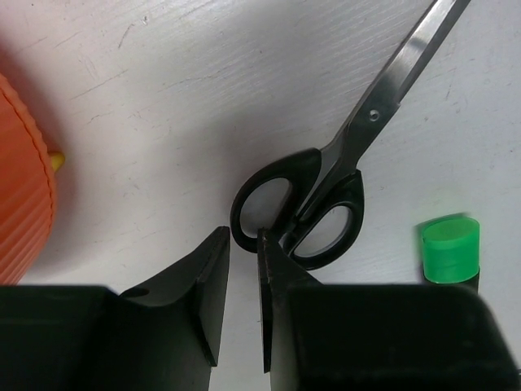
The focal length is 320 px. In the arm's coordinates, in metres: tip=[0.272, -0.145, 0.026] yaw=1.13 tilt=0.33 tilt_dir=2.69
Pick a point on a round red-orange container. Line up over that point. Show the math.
Round red-orange container: pixel (28, 183)
Going straight down, the gripper lands at: (243, 214)
Offset right in the picture ≈ -0.077 m
Offset up in the picture ≈ 0.038 m
Picture right, in the arm's axes = (cos(yaw), sin(yaw)) = (cos(1.13), sin(1.13)) = (0.427, 0.904)
Picture up, in the arm's axes = (-sin(yaw), cos(yaw)) = (-0.904, 0.427)
Move = offset right × picture right + offset up × picture up = -0.077 × (0.427, 0.904) + 0.038 × (-0.904, 0.427) = (-0.067, -0.053) m
Target = tip + move = (0.272, -0.145) + (-0.067, -0.053) = (0.205, -0.198) m
Distance to move = √((-0.067)² + (-0.053)²) = 0.085 m
Lined up already (within 0.02 m)? 0.085 ≥ 0.02, so no
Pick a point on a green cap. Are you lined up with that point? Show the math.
Green cap: pixel (449, 238)
Going straight down, the gripper lands at: (243, 214)
Offset right in the picture ≈ 0.099 m
Offset up in the picture ≈ -0.004 m
Picture right, in the arm's axes = (cos(yaw), sin(yaw)) = (cos(1.13), sin(1.13)) = (0.427, 0.904)
Picture up, in the arm's axes = (-sin(yaw), cos(yaw)) = (-0.904, 0.427)
Move = offset right × picture right + offset up × picture up = 0.099 × (0.427, 0.904) + (-0.004) × (-0.904, 0.427) = (0.046, 0.088) m
Target = tip + move = (0.272, -0.145) + (0.046, 0.088) = (0.318, -0.057) m
Distance to move = √(0.046² + 0.088²) = 0.099 m
Lined up (within 0.02 m)? 0.099 ≥ 0.02, so no
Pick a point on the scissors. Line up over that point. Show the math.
Scissors: pixel (324, 178)
Going straight down, the gripper lands at: (243, 214)
Offset right in the picture ≈ 0.038 m
Offset up in the picture ≈ 0.023 m
Picture right, in the arm's axes = (cos(yaw), sin(yaw)) = (cos(1.13), sin(1.13)) = (0.427, 0.904)
Picture up, in the arm's axes = (-sin(yaw), cos(yaw)) = (-0.904, 0.427)
Move = offset right × picture right + offset up × picture up = 0.038 × (0.427, 0.904) + 0.023 × (-0.904, 0.427) = (-0.005, 0.044) m
Target = tip + move = (0.272, -0.145) + (-0.005, 0.044) = (0.267, -0.101) m
Distance to move = √((-0.005)² + 0.044²) = 0.044 m
Lined up already (within 0.02 m)? 0.044 ≥ 0.02, so no
